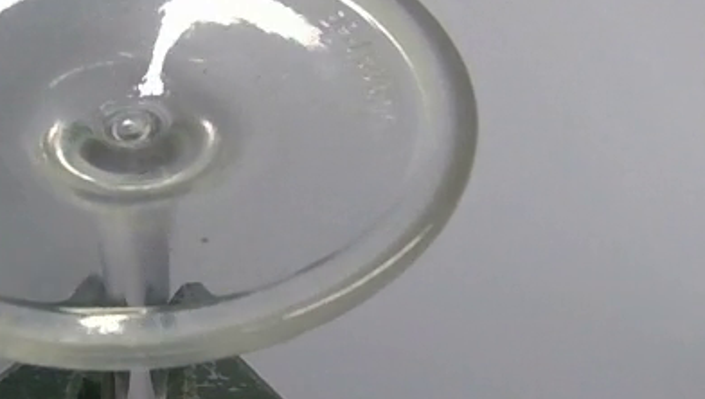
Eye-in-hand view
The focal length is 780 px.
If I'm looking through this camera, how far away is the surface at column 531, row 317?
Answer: approximately 24.4 inches
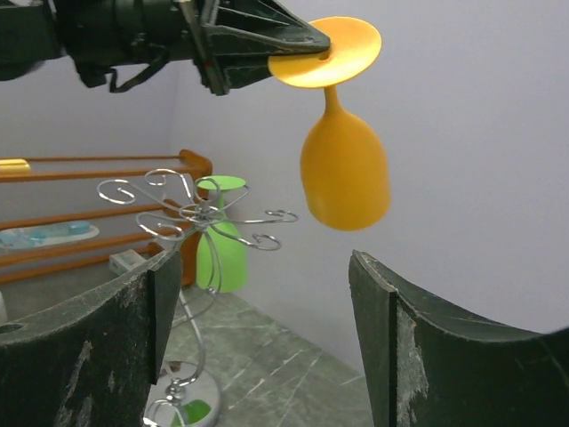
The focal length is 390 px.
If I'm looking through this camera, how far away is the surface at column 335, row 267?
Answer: approximately 29.9 inches
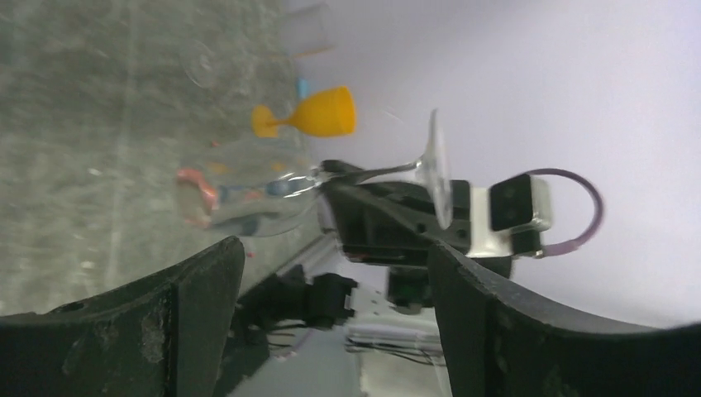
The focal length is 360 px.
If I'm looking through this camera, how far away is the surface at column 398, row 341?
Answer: approximately 34.7 inches
